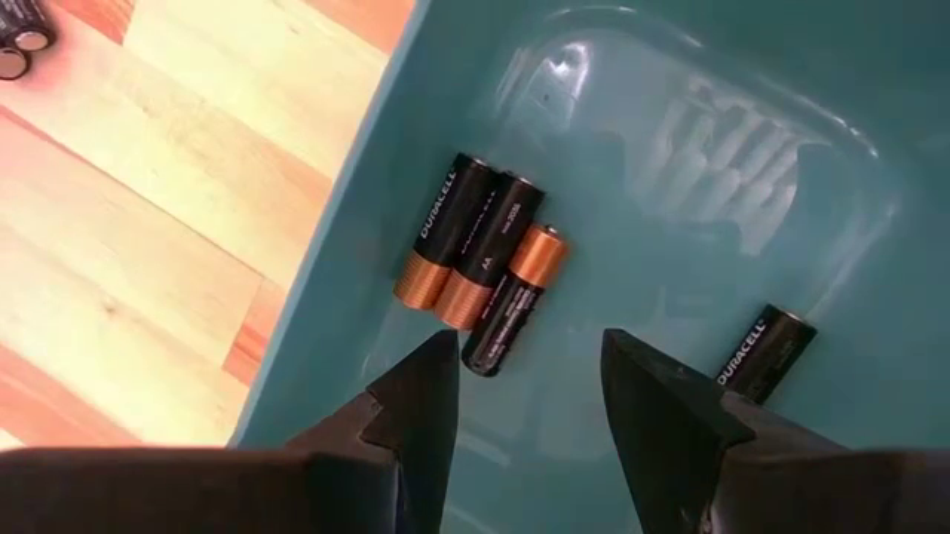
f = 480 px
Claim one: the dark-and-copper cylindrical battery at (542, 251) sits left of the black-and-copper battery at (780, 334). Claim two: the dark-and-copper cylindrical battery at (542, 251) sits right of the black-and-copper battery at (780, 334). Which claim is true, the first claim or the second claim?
the first claim
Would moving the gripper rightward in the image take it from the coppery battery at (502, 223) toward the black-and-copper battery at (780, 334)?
yes
